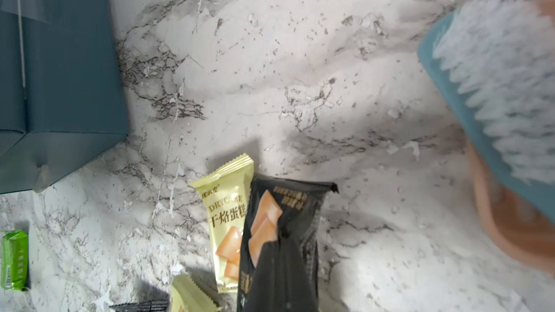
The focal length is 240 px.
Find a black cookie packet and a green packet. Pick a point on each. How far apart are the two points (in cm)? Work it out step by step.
Black cookie packet: pixel (279, 246), depth: about 9.2 cm
Green packet: pixel (14, 240), depth: about 32.5 cm
Difference across the image: about 37.5 cm
Depth difference = 32.5 - 9.2 = 23.3 cm
Straight-line distance = sqrt(difference across the image^2 + depth difference^2) = sqrt(37.5^2 + 23.3^2) = 44.1 cm
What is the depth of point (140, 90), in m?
0.24
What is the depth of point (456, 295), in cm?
11.6
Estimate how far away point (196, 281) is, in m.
0.19
